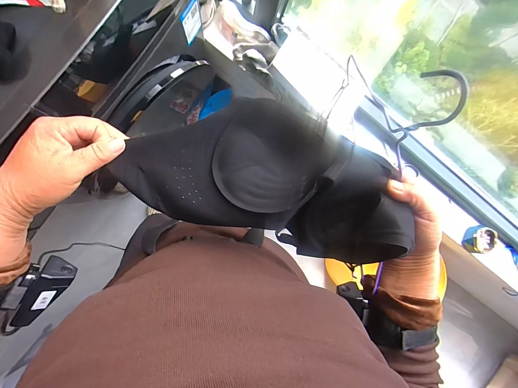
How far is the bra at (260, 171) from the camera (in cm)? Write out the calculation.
Edges: (109, 163), (413, 248)
Real size ≈ 32.9 cm
Size in the image = √((413 − 109)² + (248 − 163)²) = 316 px
Focal length ≈ 250 px
Depth = focal length × real size ÷ size in the image = 250 × 32.9 ÷ 316 = 26.0 cm
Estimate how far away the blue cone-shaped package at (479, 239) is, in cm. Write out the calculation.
Edges: (461, 240), (497, 240)
Real size ≈ 13.8 cm
Size in the image = 497 − 461 = 36 px
Depth = focal length × real size ÷ size in the image = 250 × 13.8 ÷ 36 = 95.8 cm
